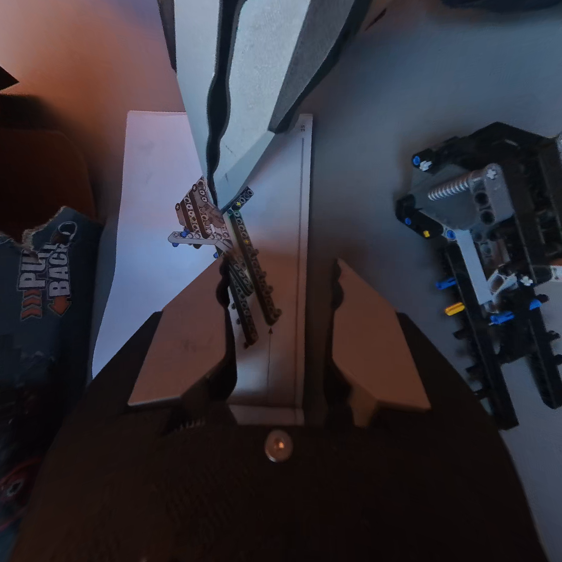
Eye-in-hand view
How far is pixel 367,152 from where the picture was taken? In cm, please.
16.0 centimetres.
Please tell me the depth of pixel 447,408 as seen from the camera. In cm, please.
6.0 centimetres.
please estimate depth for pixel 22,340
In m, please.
0.113 metres.
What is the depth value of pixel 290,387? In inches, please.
5.9 inches.
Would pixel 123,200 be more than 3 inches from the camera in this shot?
Yep.
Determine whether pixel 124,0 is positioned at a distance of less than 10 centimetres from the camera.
Nope.
